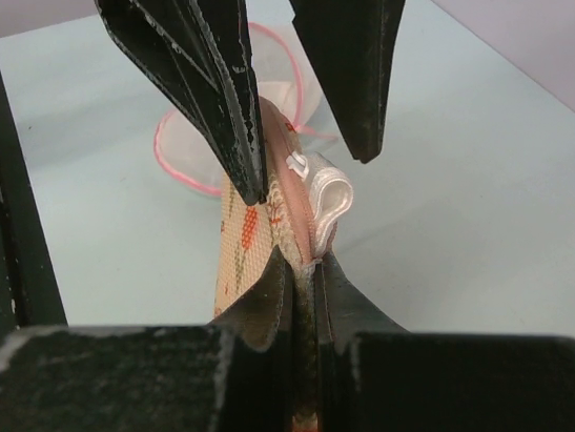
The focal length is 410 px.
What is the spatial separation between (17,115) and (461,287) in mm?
596

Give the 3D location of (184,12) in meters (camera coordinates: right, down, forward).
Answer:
(-0.027, -0.054, 0.109)

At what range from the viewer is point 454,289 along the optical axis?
0.421 meters

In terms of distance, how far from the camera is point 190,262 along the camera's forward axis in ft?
1.435

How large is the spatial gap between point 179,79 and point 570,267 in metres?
0.472

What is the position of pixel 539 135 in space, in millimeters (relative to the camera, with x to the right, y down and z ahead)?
(350, -112, 547)

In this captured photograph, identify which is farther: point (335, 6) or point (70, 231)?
point (70, 231)

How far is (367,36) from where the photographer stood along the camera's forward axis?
0.130m

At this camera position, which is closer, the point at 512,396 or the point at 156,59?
the point at 512,396

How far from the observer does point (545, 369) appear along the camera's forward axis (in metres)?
0.032

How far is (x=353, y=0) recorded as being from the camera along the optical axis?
130 millimetres

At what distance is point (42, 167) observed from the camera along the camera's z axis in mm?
507

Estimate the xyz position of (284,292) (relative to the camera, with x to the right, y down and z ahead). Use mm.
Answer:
(-1, 18, 99)

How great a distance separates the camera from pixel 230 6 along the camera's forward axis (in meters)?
0.103

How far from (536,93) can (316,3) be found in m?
0.589

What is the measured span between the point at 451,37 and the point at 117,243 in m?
0.606

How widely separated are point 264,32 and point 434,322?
433mm

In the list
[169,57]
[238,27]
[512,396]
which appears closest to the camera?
[512,396]

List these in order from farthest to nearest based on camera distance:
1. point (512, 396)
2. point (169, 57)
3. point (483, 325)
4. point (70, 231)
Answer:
point (70, 231), point (483, 325), point (169, 57), point (512, 396)

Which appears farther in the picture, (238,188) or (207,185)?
(207,185)

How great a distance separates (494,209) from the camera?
0.477 meters

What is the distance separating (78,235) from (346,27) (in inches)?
16.17

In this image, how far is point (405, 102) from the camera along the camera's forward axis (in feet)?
1.897
